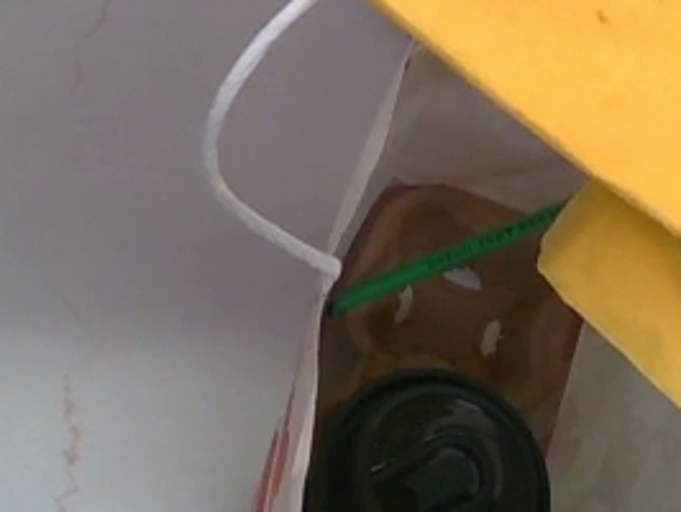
<question>What's the distance from my viewpoint to the spot at 65,234?
a. 0.842 meters b. 0.200 meters c. 0.521 meters d. 0.323 meters</question>
<answer>c. 0.521 meters</answer>
<question>How far do you reckon the spot at 469,6 is from the spot at 408,229?
a. 0.218 meters b. 0.336 meters c. 0.141 meters d. 0.518 meters</question>
<answer>b. 0.336 meters</answer>
<question>camera to the spot at 469,6 longer than camera to the spot at 262,359?
a. Yes b. No</question>
<answer>b. No</answer>
<question>is the spot at 129,126 behind the spot at 459,129 depth-wise
a. No b. Yes</question>
<answer>b. Yes</answer>
<question>How far does the camera sit from the spot at 262,321?
a. 0.153 meters b. 0.281 meters c. 0.083 meters d. 0.516 meters</question>
<answer>d. 0.516 meters</answer>
<question>What's the camera depth reading for the spot at 408,229?
a. 0.502 meters b. 1.971 meters c. 3.907 meters d. 0.994 meters</question>
<answer>a. 0.502 meters</answer>
<question>What is the distance between the spot at 459,129 and the spot at 262,359, measured point to point?
a. 0.154 meters b. 0.095 meters c. 0.059 meters d. 0.036 meters</question>
<answer>a. 0.154 meters</answer>
